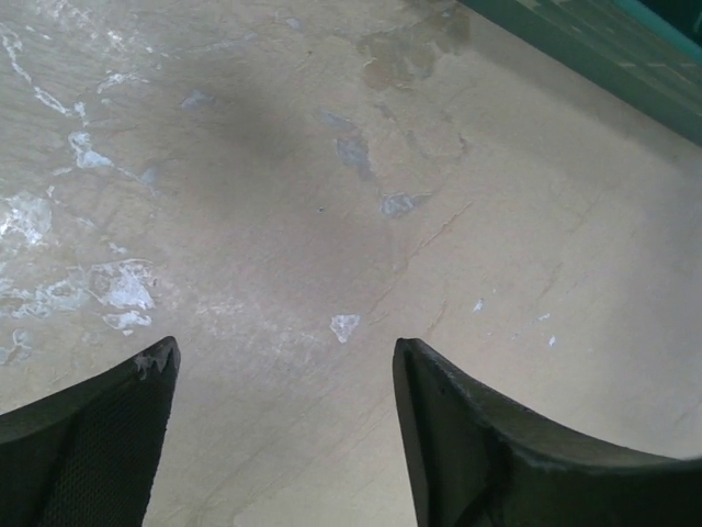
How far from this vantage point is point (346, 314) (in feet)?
0.829

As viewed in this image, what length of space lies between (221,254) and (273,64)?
0.087 meters

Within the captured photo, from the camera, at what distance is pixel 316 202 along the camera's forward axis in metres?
0.225

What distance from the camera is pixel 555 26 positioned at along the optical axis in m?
0.197

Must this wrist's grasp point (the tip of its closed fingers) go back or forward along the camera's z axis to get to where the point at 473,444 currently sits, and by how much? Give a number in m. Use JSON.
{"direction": "back", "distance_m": 0.059}

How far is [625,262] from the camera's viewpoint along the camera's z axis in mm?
319

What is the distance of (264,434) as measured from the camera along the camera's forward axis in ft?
0.852

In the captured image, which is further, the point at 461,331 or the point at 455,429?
the point at 461,331

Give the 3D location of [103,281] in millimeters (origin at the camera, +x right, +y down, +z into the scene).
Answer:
(-109, 8, 201)

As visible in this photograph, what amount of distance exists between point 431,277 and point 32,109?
20.2 centimetres

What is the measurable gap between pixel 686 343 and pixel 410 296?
253 mm

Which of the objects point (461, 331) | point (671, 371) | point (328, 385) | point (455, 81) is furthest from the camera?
point (671, 371)

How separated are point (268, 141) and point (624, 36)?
142 millimetres

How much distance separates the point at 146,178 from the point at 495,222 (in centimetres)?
18.3

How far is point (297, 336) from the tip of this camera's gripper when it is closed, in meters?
0.101

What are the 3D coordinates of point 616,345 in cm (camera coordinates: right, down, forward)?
(18.8, 5.8, 34.4)

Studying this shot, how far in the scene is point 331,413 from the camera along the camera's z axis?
0.891ft

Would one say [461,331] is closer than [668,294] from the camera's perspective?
Yes

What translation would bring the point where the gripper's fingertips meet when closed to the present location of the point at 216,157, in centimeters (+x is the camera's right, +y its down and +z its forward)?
(-4.1, -7.2, 5.4)

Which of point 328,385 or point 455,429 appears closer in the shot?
point 455,429

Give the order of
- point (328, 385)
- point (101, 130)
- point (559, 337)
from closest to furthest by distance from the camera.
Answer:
point (101, 130) → point (328, 385) → point (559, 337)

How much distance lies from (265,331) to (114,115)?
0.394 feet

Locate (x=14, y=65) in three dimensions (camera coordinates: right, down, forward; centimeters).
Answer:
(-12.3, -7.3, 16.4)

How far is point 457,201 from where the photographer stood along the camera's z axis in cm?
25.5

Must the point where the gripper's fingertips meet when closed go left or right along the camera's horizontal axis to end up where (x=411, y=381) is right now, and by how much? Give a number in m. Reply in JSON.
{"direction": "right", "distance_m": 0.035}

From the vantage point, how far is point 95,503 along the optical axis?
0.287 feet

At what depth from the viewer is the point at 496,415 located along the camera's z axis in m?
0.089
